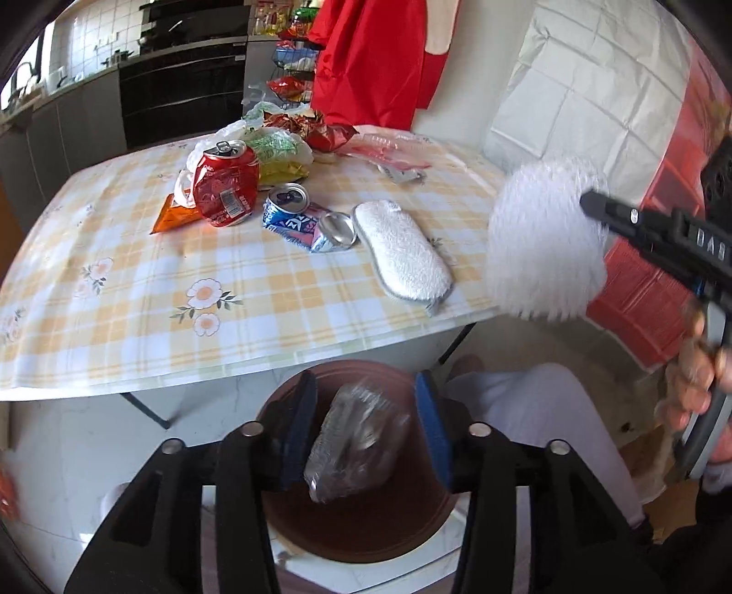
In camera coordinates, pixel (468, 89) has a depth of 61.5 cm.
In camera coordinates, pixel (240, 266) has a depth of 27.9 cm.
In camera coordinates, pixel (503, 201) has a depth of 14.9 cm.
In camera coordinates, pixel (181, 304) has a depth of 23.5 cm.
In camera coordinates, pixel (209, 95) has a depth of 126.0 cm.
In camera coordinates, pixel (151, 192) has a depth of 33.7 cm.
